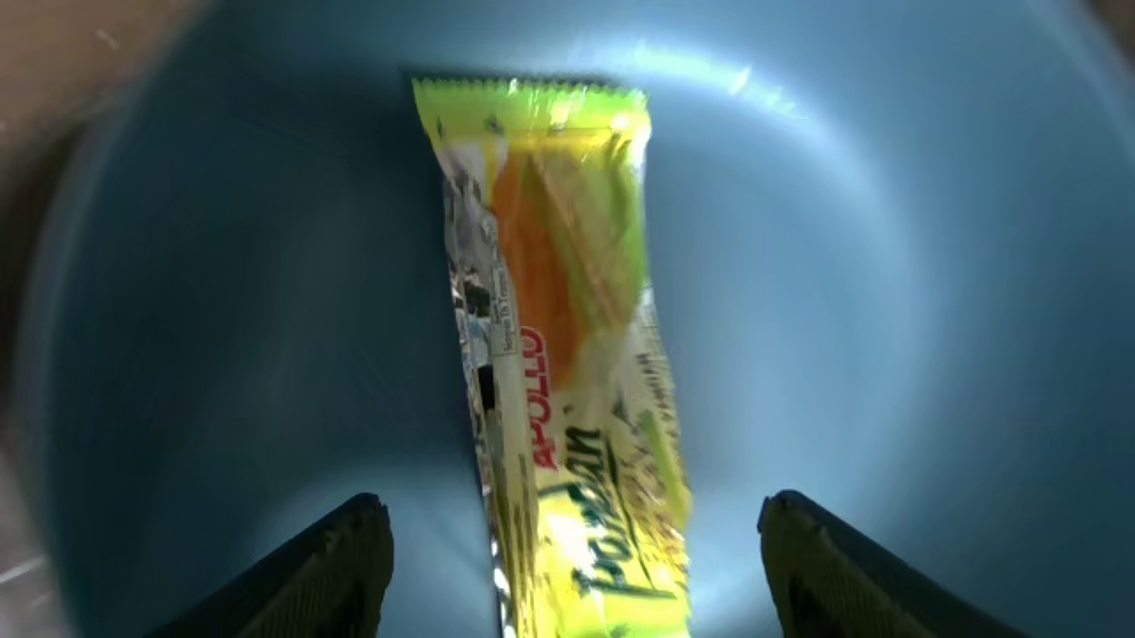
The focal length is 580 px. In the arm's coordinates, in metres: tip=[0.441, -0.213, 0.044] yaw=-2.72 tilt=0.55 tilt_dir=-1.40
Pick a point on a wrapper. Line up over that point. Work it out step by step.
Wrapper: at (538, 142)
Going straight down, the gripper lands at: (552, 496)
Gap right in the picture ≈ -0.004 m
Gap up in the picture ≈ 0.072 m
Picture right, in the arm's axes = (cos(yaw), sin(yaw)) = (cos(-2.72), sin(-2.72)) = (-0.912, -0.409)
Picture up, in the arm's axes = (-sin(yaw), cos(yaw)) = (0.409, -0.912)
Move = gap right × picture right + gap up × picture up = -0.004 × (-0.912, -0.409) + 0.072 × (0.409, -0.912) = (0.033, -0.064) m
New position = tip + move = (0.441, -0.213) + (0.033, -0.064) = (0.474, -0.277) m
Distance to move = √(0.033² + (-0.064)²) = 0.072 m
Lined up already (within 0.02 m)? 0.072 ≥ 0.02, so no
